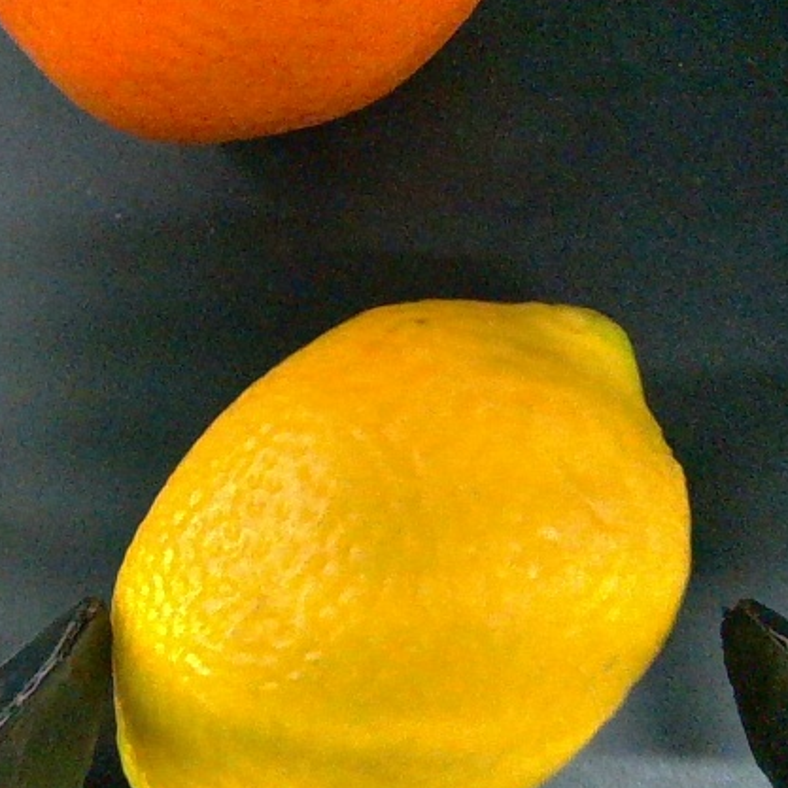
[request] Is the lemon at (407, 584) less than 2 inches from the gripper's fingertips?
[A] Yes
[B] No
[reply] [A]
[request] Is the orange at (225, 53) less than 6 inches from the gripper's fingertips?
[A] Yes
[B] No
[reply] [A]
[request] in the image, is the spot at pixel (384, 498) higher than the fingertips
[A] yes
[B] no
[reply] [A]
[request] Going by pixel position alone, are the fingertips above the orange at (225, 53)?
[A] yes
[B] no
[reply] [B]
